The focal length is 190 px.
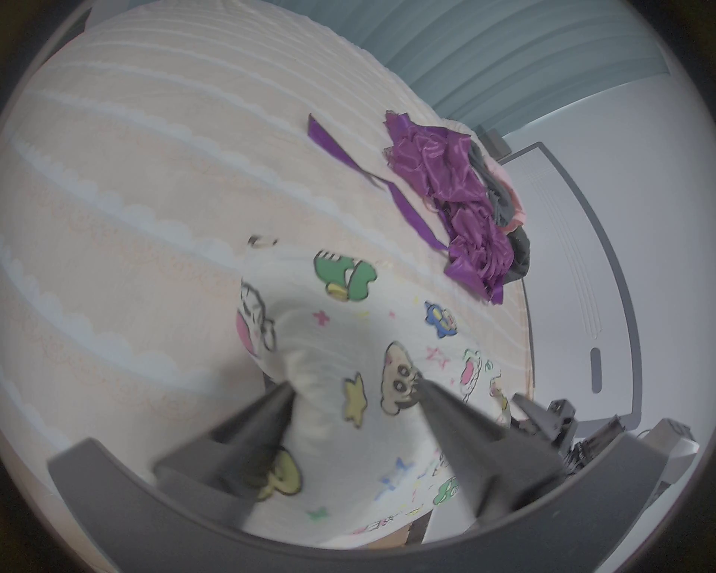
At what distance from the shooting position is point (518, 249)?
357 millimetres

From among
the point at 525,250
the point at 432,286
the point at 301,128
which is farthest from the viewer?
the point at 525,250

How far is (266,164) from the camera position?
137mm

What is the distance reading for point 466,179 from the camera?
0.26 metres

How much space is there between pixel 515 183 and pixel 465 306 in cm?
109.8

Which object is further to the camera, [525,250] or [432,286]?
[525,250]

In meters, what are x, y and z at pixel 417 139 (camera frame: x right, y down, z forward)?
(0.102, -0.247, 0.268)

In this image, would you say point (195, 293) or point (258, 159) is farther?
point (258, 159)

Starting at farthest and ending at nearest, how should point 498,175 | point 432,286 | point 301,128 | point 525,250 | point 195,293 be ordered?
point 525,250, point 498,175, point 432,286, point 301,128, point 195,293

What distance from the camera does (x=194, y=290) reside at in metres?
0.09

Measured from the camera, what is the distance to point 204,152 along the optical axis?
0.347ft

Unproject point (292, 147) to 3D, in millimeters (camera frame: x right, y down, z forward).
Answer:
(-63, -135, 158)

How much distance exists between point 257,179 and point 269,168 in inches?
0.70

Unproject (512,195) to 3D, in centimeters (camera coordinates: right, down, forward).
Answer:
(29.7, -17.4, 28.4)

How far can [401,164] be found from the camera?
0.25 metres

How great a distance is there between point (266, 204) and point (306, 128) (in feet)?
0.41

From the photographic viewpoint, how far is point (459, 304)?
10.81 inches

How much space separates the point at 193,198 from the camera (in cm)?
9.8

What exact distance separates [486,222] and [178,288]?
42.4 centimetres

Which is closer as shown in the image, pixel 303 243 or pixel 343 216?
pixel 303 243

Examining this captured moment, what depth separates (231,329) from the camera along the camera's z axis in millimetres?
99

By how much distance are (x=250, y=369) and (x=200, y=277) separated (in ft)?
0.20

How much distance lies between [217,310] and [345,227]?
0.12 meters
